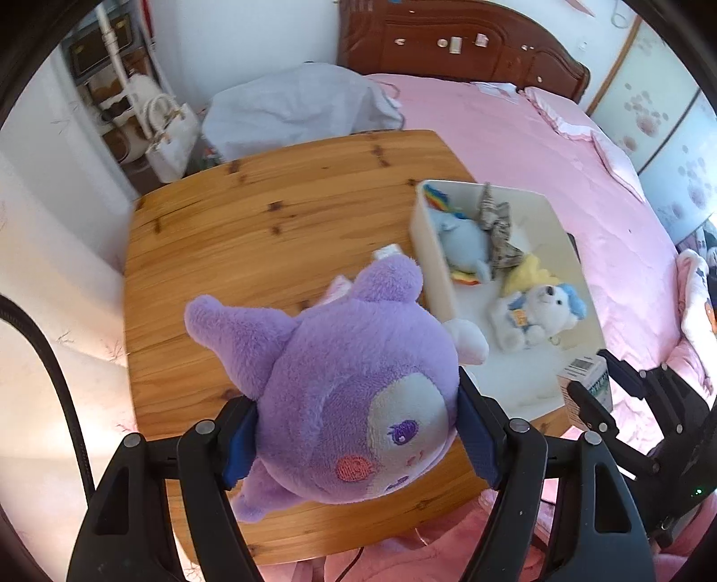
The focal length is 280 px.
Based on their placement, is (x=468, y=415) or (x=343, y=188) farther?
(x=343, y=188)

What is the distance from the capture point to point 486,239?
1.056 ft

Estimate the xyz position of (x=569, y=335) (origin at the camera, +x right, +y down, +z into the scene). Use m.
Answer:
(0.290, 0.051, 0.292)

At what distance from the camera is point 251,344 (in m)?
0.09

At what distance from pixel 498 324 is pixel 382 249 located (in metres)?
0.18

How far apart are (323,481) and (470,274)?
0.30 metres

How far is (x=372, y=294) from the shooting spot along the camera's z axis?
0.299ft

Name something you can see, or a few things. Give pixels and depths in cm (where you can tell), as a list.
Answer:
- purple plush toy (350,385): 7.9 cm
- wooden tabletop (251,233)

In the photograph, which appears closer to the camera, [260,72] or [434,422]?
[434,422]

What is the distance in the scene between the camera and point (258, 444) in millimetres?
85

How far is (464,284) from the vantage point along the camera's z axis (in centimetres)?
33.2

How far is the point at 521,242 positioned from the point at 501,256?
8.4 cm

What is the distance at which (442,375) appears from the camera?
8.9 cm

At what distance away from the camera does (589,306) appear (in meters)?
0.28

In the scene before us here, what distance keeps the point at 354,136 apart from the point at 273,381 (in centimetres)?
45.1

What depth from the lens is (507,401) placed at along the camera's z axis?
29.2cm

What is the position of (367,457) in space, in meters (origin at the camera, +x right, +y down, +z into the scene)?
(0.003, 0.052, 0.080)

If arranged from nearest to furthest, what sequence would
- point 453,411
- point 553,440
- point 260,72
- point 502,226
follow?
point 553,440
point 453,411
point 502,226
point 260,72
